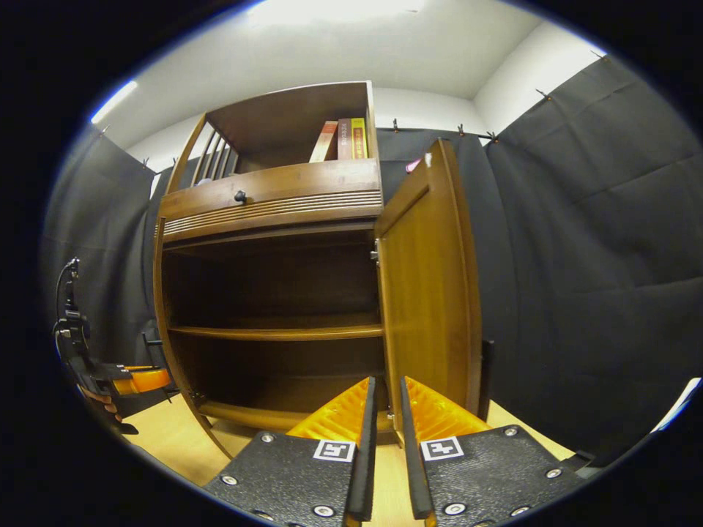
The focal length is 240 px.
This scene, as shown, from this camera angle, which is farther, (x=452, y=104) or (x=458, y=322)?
(x=452, y=104)

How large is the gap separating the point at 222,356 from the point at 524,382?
1.233 meters

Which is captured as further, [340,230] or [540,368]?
[540,368]

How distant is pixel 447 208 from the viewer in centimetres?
15.4

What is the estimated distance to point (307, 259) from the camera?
2.618ft

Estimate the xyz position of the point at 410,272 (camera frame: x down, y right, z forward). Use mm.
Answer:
(12, 65, 255)

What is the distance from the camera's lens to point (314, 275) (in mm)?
789

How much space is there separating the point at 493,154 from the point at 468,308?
131.6 cm

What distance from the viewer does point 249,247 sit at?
559 mm

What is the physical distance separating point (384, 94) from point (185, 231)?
2.398m

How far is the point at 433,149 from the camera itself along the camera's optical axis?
0.529 feet

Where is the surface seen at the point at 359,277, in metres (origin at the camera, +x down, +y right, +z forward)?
(0.051, 0.028, 0.775)

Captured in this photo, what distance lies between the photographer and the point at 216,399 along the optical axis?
48.1cm

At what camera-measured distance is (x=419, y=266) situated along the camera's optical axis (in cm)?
22.4

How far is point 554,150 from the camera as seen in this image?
1.849ft

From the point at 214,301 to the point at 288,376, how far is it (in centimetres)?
40.7

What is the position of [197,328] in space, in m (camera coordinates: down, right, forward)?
(0.172, -0.382, 0.462)

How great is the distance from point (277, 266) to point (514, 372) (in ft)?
3.790

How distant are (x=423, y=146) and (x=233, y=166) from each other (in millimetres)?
937

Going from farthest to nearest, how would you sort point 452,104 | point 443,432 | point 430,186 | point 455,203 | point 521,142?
point 452,104 > point 521,142 > point 430,186 > point 455,203 > point 443,432

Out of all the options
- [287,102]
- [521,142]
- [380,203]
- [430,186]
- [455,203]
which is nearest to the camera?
[455,203]

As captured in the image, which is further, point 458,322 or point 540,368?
point 540,368

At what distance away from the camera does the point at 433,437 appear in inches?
2.60
